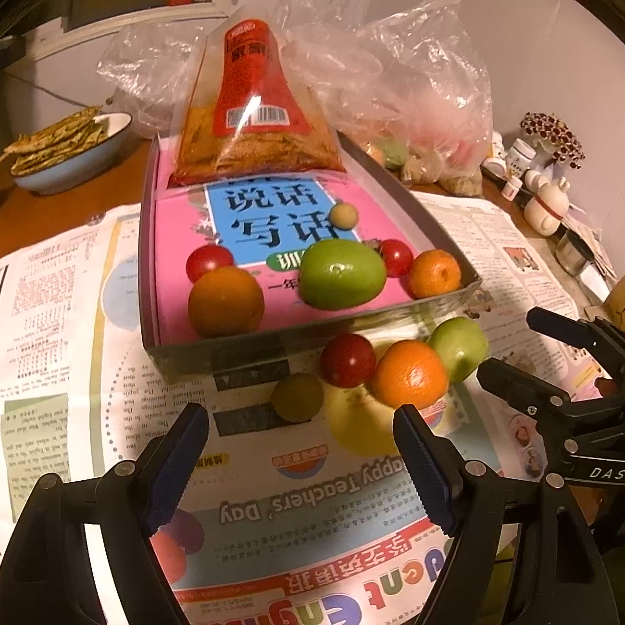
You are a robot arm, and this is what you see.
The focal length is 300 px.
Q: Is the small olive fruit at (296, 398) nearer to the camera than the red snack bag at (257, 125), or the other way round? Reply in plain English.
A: Checking the red snack bag at (257, 125) against the small olive fruit at (296, 398), the one with less depth is the small olive fruit.
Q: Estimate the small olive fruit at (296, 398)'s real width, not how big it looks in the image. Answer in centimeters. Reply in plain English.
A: Edge to edge, the small olive fruit at (296, 398) spans 2.8 centimeters.
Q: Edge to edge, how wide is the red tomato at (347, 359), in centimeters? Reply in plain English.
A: A gripper closing on the red tomato at (347, 359) needs an opening of about 3.0 centimeters.
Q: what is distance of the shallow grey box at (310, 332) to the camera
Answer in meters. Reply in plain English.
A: The range from the camera to the shallow grey box at (310, 332) is 0.154 meters.
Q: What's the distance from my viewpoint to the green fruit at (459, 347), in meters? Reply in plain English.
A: From the viewpoint of this photo, the green fruit at (459, 347) is 0.163 meters away.
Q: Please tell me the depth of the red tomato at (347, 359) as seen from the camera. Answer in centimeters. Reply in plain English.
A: The red tomato at (347, 359) is at a depth of 15.4 centimeters.
